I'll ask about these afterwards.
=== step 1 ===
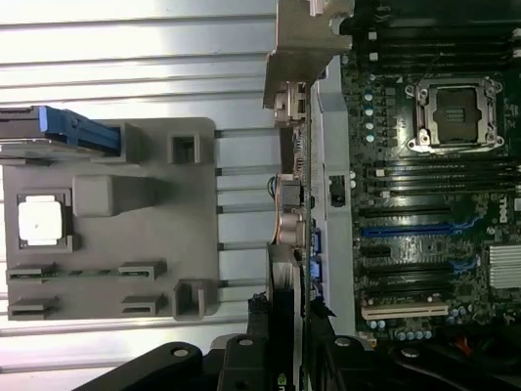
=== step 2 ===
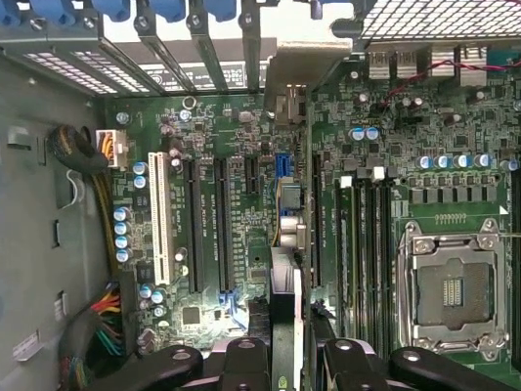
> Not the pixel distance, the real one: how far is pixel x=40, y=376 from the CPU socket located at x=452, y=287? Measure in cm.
Best guess: 25.1cm.
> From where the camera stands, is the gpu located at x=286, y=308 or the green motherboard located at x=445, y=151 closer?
The gpu is in front.
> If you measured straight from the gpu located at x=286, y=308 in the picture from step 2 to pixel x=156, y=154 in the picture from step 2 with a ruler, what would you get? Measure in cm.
Close to 15.2cm.
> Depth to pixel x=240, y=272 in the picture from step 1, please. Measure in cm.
41.4cm or so.
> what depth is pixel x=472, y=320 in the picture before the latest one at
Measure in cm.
About 39.5cm.
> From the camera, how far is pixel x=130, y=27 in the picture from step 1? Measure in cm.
40.1cm from the camera.
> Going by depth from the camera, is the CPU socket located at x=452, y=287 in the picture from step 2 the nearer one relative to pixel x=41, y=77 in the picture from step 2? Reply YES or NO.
NO
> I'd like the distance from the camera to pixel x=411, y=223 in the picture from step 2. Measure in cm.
26.1cm from the camera.
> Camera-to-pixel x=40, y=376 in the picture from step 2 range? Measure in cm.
I'd estimate 18.2cm.
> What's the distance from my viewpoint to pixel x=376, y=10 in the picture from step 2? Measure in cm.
The depth is 18.0cm.
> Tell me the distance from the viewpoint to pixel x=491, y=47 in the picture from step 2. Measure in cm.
Close to 23.4cm.
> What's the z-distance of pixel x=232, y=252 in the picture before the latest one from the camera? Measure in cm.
Its depth is about 41.4cm.
